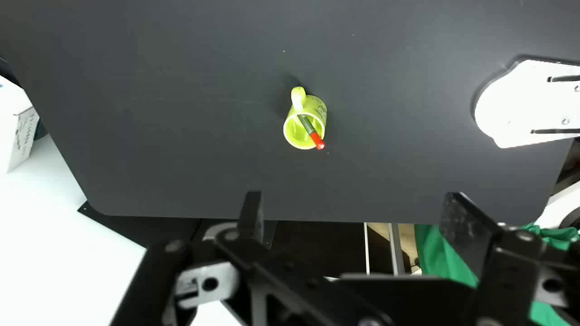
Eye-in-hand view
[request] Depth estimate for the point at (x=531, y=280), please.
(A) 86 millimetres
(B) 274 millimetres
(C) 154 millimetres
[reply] A
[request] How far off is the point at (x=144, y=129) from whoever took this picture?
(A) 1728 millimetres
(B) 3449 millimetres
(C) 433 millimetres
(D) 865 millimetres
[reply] D
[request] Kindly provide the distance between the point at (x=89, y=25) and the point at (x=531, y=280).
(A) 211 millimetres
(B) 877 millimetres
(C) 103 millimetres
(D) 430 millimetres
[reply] B
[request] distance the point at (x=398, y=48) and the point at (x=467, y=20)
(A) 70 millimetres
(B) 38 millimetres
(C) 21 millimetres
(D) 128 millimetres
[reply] D
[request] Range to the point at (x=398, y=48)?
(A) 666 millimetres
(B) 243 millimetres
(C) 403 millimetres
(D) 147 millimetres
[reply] A
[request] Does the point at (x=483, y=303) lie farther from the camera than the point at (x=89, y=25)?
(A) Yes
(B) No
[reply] B
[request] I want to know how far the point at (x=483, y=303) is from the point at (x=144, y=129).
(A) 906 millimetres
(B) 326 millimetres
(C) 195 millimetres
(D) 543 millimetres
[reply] A
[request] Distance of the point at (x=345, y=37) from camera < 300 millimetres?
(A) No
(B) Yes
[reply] A
